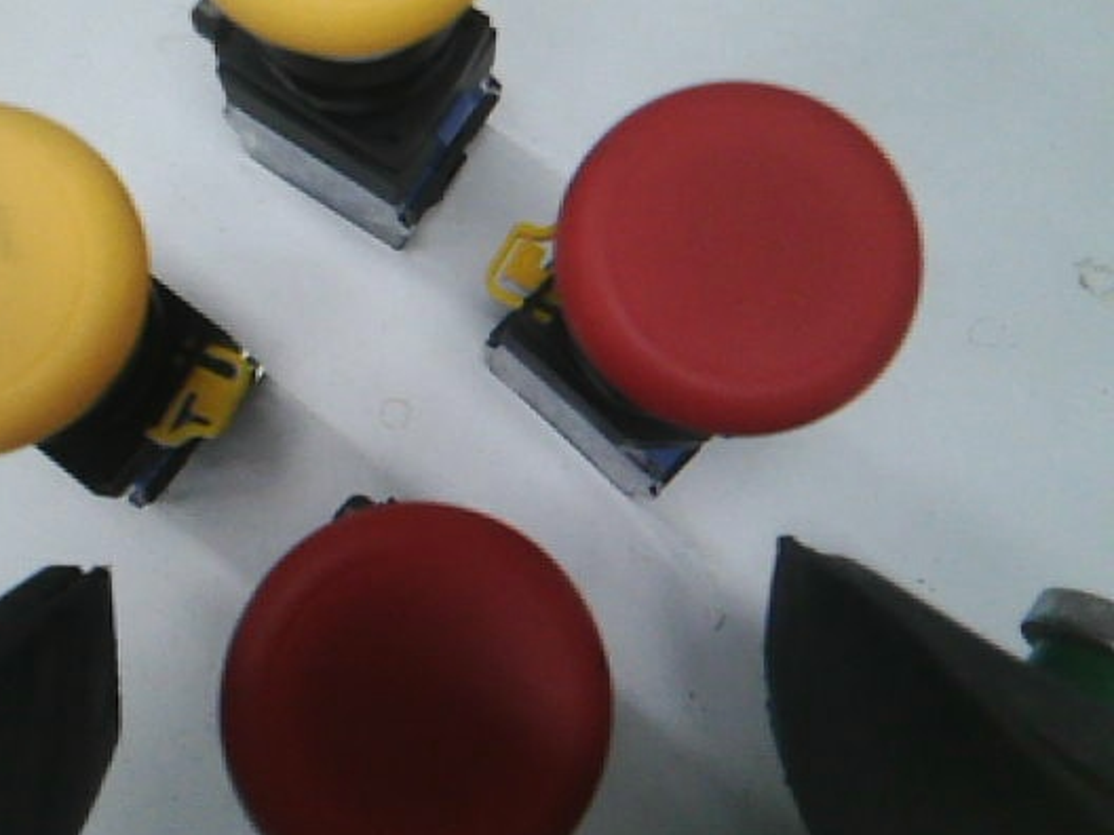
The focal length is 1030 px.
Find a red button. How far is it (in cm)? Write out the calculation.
Pixel: (418, 690)
Opposite edges: (222, 707), (610, 707)
Size in pixels = 610 - 222 = 388 px
True size ≈ 3.8 cm
Distance = focal length * true size / size in pixels = 1030 * 3.8 / 388 = 10.1 cm
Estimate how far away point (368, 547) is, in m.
0.103
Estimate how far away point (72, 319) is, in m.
0.107
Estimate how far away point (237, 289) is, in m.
0.185
